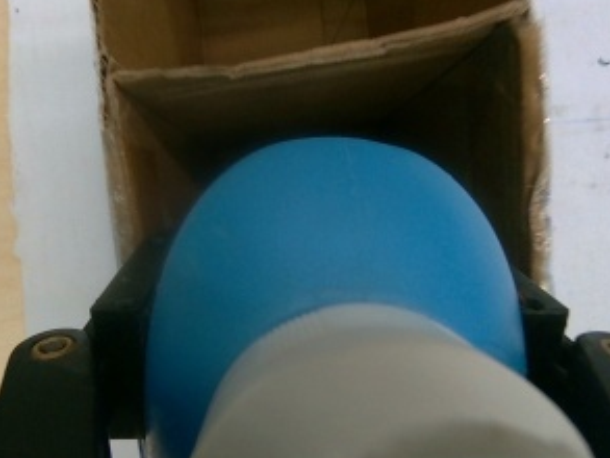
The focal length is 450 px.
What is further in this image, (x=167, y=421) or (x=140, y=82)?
(x=140, y=82)

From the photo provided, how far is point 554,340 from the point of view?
88 mm

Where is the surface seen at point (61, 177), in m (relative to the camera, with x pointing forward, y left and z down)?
(0.268, 0.152, -0.032)

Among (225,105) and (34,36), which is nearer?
(225,105)

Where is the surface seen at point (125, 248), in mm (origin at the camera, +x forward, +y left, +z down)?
(96, 39, 4)

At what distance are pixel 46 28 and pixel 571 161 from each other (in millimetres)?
325

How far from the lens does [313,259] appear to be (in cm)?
7.8

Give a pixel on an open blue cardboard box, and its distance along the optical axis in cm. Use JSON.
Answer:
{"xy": [321, 75], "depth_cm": 11.8}

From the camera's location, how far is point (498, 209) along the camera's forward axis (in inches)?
4.84

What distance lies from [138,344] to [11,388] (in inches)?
0.86

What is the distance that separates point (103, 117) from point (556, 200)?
25.9 centimetres

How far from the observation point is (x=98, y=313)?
0.078m

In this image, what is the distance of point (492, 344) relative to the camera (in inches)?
3.20

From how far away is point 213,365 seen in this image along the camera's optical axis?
73 millimetres

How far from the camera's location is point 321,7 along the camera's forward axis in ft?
0.864

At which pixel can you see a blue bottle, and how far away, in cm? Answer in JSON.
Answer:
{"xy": [329, 240], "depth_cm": 8.0}

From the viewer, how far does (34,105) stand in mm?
267
